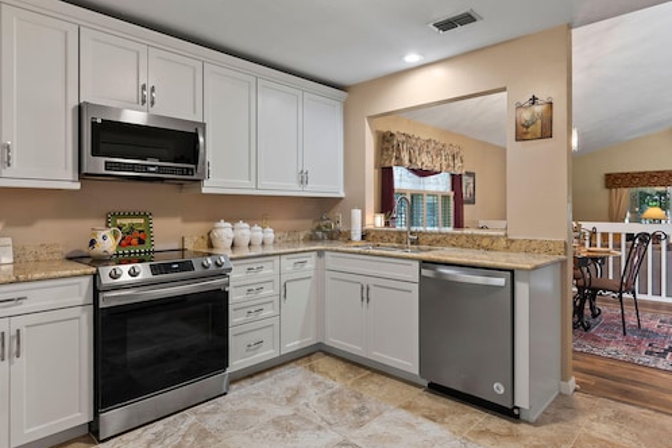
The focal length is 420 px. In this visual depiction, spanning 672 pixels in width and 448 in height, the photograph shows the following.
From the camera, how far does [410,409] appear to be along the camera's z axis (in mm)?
2571

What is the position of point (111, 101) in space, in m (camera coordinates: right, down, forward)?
(-1.39, -0.76, 2.60)

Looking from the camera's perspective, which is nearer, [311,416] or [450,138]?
[311,416]

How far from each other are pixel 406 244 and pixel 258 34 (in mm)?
2039

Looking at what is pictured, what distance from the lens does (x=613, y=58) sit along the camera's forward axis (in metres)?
4.69

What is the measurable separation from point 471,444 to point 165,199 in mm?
2622

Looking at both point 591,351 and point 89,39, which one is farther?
point 591,351

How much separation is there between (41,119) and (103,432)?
68.5 inches

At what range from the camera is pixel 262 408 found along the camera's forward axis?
2605mm

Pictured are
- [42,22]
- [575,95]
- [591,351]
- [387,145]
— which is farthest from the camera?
[575,95]

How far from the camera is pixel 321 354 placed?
3.56 metres

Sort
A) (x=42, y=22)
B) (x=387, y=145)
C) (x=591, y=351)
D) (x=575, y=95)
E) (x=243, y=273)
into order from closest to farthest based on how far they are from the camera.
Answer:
(x=42, y=22) < (x=243, y=273) < (x=591, y=351) < (x=387, y=145) < (x=575, y=95)

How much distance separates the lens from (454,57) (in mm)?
3303

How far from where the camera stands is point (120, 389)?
232 centimetres

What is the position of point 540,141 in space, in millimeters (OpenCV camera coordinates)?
(1425, -580, 2837)

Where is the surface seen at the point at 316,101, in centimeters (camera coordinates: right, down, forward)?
(-18, -115, 388)

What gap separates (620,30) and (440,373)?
12.6ft

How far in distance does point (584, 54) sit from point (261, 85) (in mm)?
3536

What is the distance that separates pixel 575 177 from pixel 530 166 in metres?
8.52

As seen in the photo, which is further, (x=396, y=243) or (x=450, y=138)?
(x=450, y=138)

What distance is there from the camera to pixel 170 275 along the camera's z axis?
2465 millimetres

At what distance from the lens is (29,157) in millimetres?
2331

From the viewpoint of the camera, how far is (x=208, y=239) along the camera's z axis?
3461 millimetres
